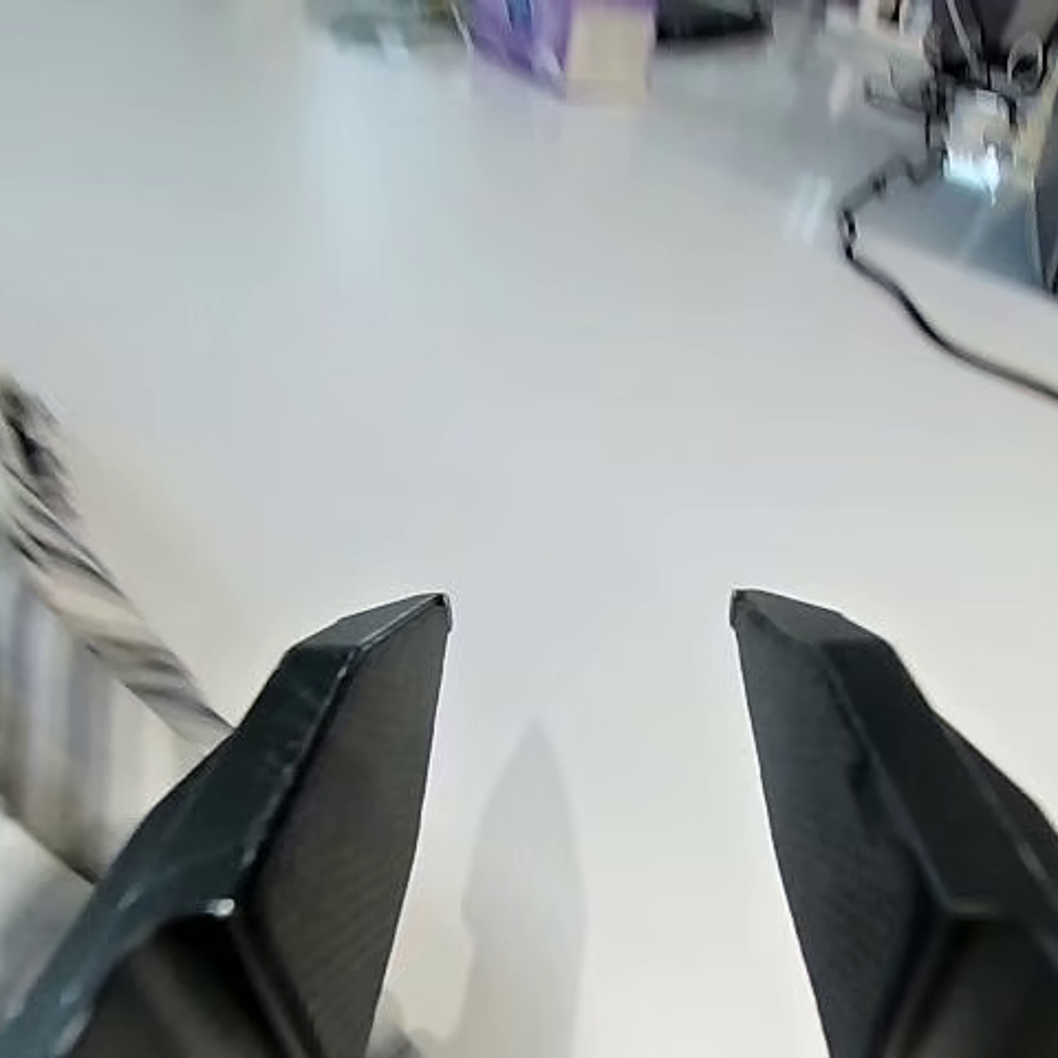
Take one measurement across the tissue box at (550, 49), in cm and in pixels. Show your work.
Actual span: about 14.4 cm
Edges: (481, 49), (651, 49)
Span in pixels = 651 - 481 = 170 px
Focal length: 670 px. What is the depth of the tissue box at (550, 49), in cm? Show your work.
Depth = focal length * actual span / span in pixels = 670 * 14.4 / 170 = 56.8 cm
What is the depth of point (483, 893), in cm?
14.3
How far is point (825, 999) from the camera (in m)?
0.069
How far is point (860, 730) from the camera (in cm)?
6.3
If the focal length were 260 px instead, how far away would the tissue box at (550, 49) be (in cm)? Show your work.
Depth = focal length * actual span / span in pixels = 260 * 14.4 / 170 = 22.0 cm
